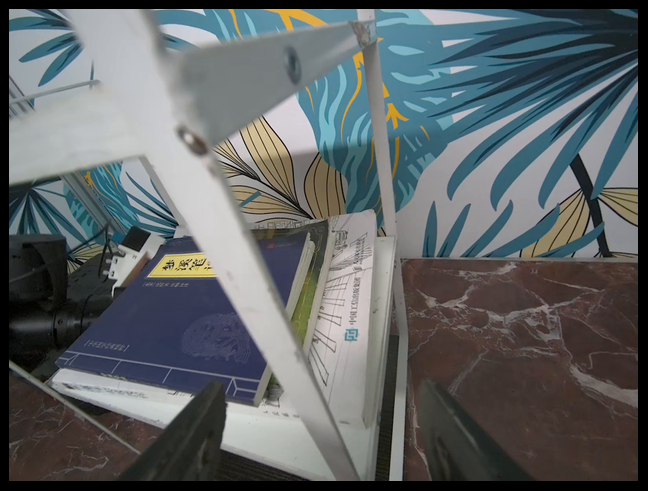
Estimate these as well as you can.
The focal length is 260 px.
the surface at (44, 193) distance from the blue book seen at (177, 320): 28.7 inches
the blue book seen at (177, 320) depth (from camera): 8.3 inches
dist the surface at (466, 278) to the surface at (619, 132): 10.0 inches
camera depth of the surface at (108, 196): 27.7 inches
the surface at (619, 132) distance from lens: 13.5 inches
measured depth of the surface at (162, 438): 2.6 inches
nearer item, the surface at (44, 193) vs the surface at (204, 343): the surface at (204, 343)
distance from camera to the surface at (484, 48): 13.1 inches
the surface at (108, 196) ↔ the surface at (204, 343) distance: 29.1 inches
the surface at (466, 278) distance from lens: 17.3 inches
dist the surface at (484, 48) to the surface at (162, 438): 17.9 inches
